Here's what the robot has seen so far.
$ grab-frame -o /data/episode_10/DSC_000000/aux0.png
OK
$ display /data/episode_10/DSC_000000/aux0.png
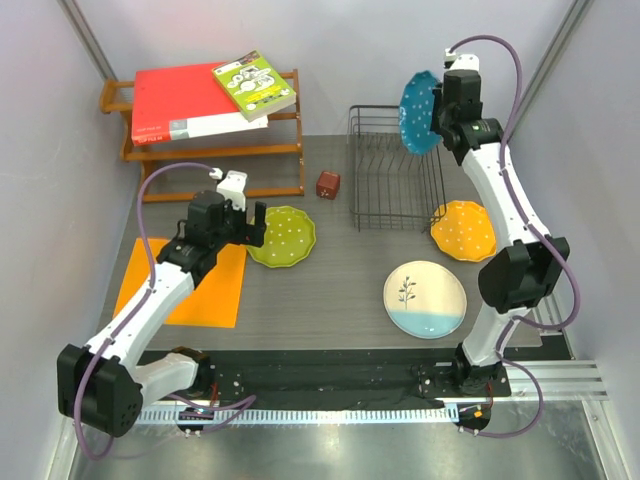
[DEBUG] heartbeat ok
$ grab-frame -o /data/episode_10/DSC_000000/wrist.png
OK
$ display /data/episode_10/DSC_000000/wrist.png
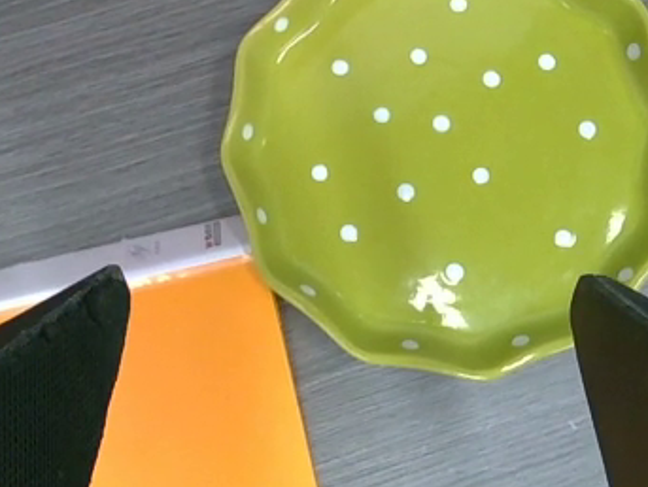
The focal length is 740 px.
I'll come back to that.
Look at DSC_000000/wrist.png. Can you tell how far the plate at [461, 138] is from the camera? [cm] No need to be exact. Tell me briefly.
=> I'd estimate 32 cm.
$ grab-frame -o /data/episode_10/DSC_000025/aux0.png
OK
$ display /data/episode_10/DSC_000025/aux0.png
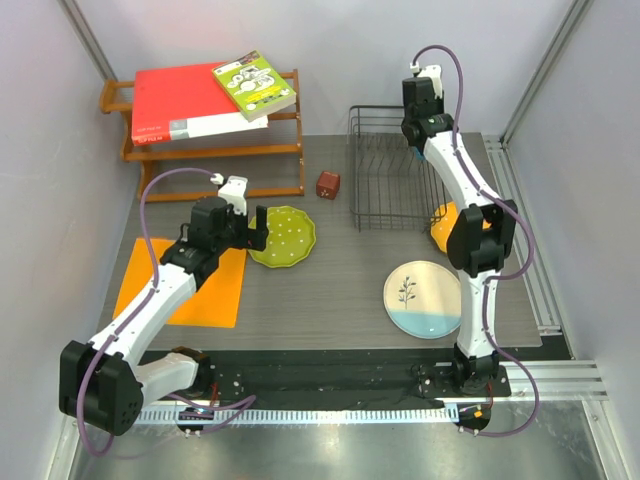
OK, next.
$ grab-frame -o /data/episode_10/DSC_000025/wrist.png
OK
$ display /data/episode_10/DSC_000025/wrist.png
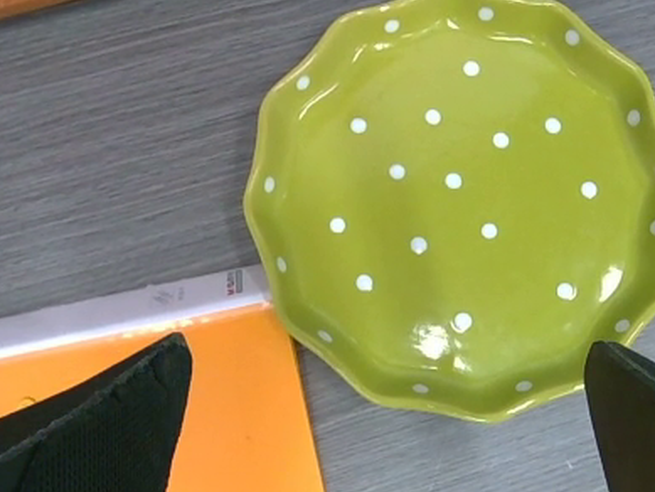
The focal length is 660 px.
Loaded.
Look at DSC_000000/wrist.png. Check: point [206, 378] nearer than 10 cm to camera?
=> Nope.
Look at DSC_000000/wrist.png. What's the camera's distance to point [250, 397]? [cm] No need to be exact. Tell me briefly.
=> About 31 cm.
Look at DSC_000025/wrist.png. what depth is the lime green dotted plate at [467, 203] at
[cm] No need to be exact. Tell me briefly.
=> I'd estimate 30 cm.
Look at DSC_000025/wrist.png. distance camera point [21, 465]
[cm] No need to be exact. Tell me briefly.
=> 9 cm from the camera.
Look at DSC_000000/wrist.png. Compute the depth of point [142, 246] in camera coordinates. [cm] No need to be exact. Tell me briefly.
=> 32 cm, roughly.
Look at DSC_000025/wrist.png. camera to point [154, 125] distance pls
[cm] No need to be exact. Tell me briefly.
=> Roughly 32 cm.
